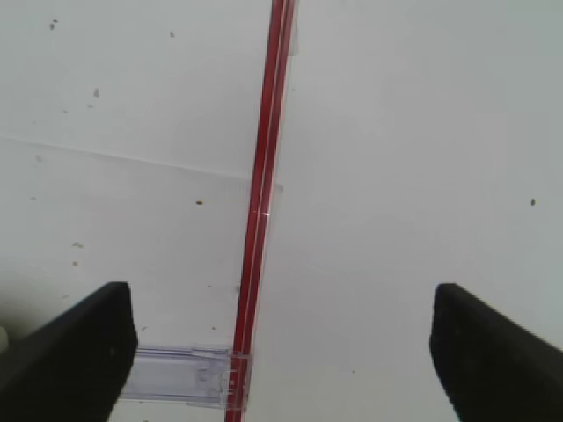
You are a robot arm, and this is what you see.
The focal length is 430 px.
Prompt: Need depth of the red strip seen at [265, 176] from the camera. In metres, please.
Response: I'd say 0.227 m.

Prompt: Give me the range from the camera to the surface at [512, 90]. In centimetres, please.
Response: I'd estimate 22.4 cm.

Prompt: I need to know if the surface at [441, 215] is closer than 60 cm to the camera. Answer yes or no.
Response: Yes

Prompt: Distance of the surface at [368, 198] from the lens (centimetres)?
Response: Roughly 23.5 cm from the viewpoint.

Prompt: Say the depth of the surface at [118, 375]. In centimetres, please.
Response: Roughly 10.9 cm from the viewpoint.

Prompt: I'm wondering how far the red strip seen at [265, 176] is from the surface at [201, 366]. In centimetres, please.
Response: About 12.3 cm apart.

